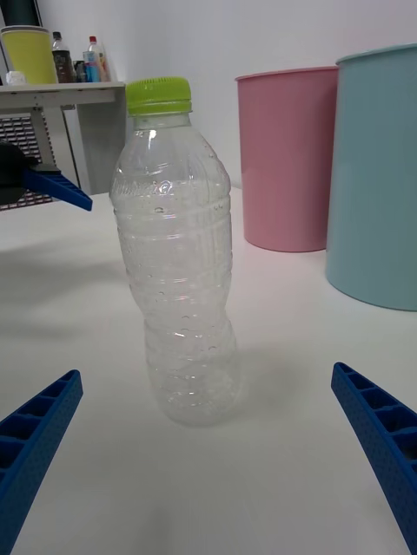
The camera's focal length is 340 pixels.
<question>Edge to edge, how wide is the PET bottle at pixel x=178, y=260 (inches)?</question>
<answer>2.3</answer>
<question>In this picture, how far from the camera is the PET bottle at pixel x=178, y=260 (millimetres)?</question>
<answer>170</answer>
